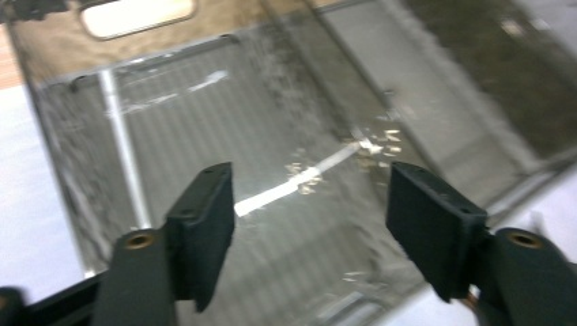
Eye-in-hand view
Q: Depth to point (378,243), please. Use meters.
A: About 0.21 meters
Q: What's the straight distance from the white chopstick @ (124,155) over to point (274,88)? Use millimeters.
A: About 130 millimeters
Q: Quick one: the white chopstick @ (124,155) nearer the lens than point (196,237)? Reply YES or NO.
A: NO
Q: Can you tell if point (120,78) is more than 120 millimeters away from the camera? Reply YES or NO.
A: YES
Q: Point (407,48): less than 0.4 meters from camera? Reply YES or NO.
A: YES
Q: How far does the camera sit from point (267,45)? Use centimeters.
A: About 23 centimeters
